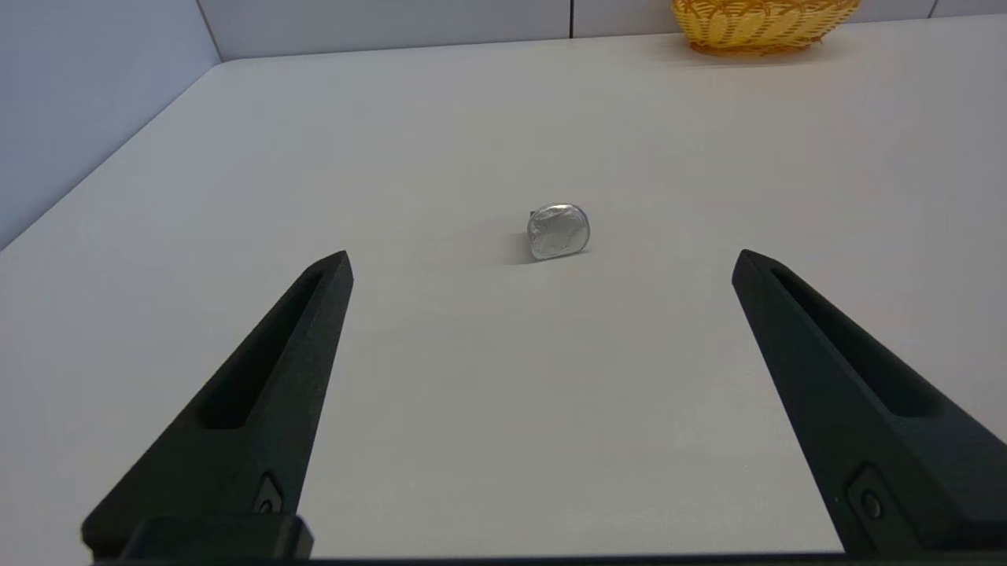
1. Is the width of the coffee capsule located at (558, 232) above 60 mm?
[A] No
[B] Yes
[A] No
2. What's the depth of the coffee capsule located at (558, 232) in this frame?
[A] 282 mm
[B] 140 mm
[A] 282 mm
